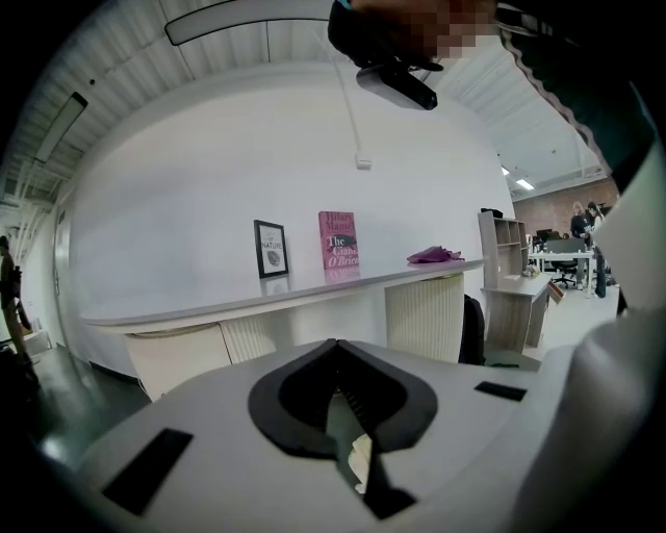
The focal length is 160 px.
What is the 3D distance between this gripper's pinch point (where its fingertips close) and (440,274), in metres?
0.275

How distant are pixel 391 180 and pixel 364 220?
1.016ft

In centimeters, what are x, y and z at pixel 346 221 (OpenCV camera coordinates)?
(5.3, -17.6, 65.1)

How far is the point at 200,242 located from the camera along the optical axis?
646mm

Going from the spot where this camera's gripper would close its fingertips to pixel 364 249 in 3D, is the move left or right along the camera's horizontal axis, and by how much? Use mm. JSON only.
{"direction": "right", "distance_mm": 151}

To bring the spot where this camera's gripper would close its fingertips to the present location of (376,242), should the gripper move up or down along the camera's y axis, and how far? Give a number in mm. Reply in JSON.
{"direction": "up", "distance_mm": 161}

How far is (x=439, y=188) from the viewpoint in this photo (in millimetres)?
882

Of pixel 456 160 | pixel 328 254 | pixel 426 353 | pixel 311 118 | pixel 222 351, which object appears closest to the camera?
pixel 222 351

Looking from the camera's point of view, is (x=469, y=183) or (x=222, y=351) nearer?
(x=222, y=351)

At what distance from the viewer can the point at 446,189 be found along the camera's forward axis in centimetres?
89.5

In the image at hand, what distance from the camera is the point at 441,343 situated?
388mm

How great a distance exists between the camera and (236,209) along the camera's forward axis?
2.230 ft

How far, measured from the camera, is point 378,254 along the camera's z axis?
0.801 m

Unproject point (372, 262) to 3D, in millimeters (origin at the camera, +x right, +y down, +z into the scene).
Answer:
(196, 1, 786)

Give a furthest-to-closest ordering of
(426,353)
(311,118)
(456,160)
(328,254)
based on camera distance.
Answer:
(456,160) > (311,118) > (328,254) > (426,353)

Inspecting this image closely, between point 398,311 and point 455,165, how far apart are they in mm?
1256

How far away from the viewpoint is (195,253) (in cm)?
64.0

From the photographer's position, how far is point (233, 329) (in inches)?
9.34

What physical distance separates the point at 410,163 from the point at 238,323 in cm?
115.2

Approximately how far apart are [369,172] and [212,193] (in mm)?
850

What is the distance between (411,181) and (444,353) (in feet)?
2.988

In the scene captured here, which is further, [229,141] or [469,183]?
[469,183]

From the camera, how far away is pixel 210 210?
0.654m

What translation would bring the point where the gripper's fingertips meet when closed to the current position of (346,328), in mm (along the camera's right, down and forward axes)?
(55, 281, 650)

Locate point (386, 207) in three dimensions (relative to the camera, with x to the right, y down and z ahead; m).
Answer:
(0.290, -0.302, 0.810)

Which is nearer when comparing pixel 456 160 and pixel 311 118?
pixel 311 118

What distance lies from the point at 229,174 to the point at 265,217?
12.86 inches
